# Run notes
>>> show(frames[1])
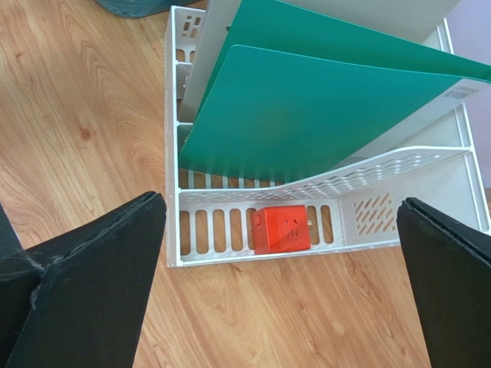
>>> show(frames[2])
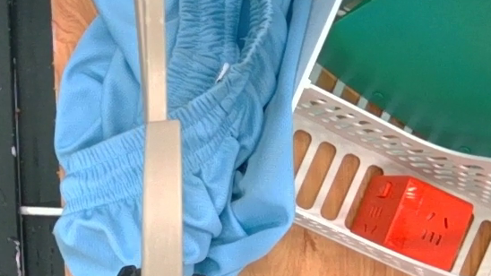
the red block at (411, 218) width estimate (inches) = 2.2
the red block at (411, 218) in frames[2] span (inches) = 3.3
